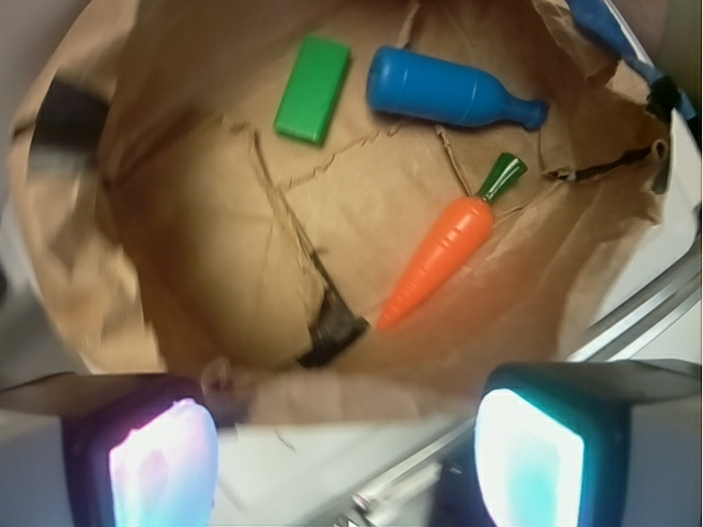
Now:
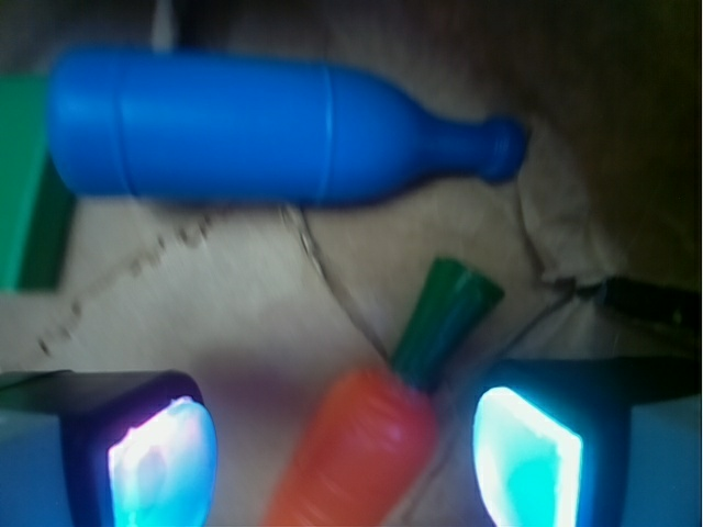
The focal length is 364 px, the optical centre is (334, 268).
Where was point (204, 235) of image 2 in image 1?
[397, 133]
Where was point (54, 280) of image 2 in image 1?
[322, 142]
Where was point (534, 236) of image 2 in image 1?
[543, 154]
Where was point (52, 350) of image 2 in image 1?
[317, 174]
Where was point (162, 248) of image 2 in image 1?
[376, 136]
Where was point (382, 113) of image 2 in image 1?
[493, 90]
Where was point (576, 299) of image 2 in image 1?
[557, 181]
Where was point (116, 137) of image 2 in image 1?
[403, 83]
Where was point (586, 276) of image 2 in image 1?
[562, 170]
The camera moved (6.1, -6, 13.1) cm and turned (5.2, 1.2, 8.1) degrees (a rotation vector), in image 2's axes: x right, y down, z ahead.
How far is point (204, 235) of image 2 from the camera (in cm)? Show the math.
Same point in image 1: (397, 133)
Lens distortion: small
With the camera's turn undone = (397, 133) rotated by (-5.2, -1.2, -8.1) degrees = (371, 163)
Disparity in x = 371 - 204 = 167 px
Pixels from centre = 371 - 334 = 37 px
Depth = (focal length · move right - pixels from centre · move ahead) / disparity = (364 · 6.1 - 37 · 13.1) / 167 = (2220.4 - 484.7) / 167 = 1735.7 / 167 = 10.4 cm
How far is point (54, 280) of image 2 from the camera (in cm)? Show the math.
Same point in image 1: (322, 142)
Lens distortion: too large to triangulate
Estimated depth ≈ 10.2 cm
